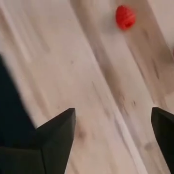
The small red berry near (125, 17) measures 2.6 cm across.
